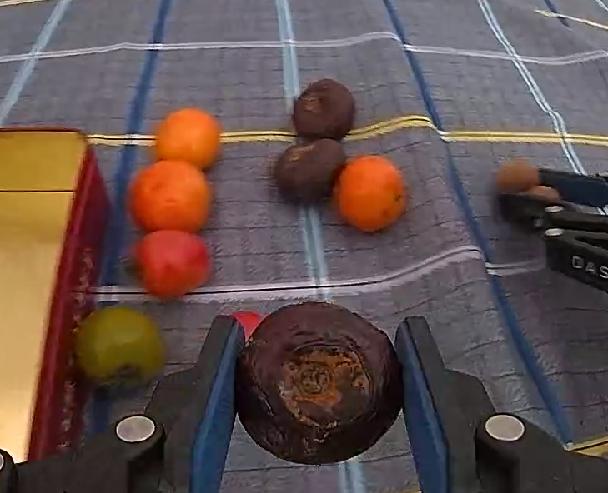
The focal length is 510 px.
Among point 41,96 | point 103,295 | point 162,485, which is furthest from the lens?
point 41,96

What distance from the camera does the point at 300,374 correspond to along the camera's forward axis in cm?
10.2

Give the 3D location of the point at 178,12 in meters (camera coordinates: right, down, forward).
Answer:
(-0.109, -0.196, 0.396)

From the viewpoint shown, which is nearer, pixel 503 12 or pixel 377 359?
pixel 377 359

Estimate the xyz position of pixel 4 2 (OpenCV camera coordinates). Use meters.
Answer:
(-0.299, -0.232, 0.401)

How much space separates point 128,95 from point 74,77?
5.2 centimetres

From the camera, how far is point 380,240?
27.0cm

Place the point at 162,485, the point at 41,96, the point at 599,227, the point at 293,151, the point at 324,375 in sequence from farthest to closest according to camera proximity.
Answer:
the point at 41,96
the point at 293,151
the point at 599,227
the point at 324,375
the point at 162,485

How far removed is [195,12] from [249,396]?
38.0cm

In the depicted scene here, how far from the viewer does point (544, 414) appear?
8.28 inches

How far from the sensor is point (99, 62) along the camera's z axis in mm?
345

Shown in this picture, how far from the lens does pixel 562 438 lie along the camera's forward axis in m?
0.206

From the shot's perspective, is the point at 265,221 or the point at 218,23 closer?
the point at 265,221

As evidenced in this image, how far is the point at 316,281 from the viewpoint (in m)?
0.252

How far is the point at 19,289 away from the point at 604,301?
31.3 centimetres

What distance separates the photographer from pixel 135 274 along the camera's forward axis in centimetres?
22.6

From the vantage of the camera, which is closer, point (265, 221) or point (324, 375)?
point (324, 375)

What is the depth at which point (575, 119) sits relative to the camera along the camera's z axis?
1.161 feet

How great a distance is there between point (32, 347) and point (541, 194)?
0.284m

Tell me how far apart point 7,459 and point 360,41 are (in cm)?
37.9

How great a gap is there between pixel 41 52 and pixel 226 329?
1.155ft

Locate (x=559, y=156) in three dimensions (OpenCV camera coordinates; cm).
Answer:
(17.9, -6.1, 32.6)

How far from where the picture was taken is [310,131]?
298 millimetres
